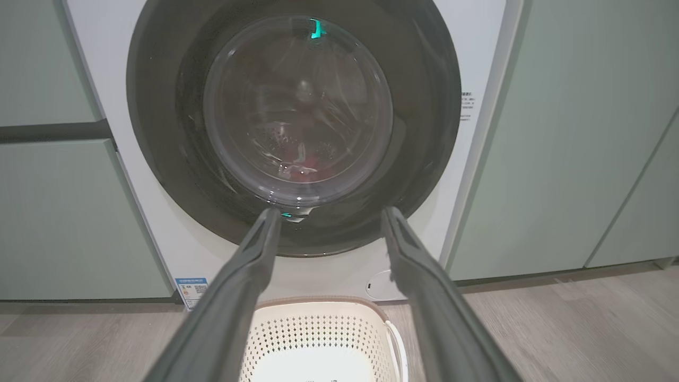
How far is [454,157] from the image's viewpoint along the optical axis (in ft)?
1.535

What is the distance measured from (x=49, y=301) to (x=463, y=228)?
3.340 ft

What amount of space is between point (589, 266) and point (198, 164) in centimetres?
99.2

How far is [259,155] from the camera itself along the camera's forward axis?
1.548 ft

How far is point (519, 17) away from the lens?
36.9 centimetres

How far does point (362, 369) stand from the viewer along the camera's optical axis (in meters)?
0.536

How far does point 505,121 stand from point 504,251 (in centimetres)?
33.5

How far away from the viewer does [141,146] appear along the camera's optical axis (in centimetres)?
37.8

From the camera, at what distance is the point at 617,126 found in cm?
48.0

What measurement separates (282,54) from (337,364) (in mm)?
602

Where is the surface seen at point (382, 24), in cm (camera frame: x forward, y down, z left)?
(34.1, -21.0, -5.8)

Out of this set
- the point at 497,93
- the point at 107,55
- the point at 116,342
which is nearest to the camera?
the point at 107,55

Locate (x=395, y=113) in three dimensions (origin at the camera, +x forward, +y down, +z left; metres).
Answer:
(0.405, -0.108, -0.088)

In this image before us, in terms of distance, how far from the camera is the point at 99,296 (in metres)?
0.585

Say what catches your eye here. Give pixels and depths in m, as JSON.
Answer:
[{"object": "washing machine door", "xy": [295, 127], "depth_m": 0.450}]

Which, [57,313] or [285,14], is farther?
[57,313]

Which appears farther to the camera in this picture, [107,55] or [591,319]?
[591,319]

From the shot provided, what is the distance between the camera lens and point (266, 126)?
0.446 metres
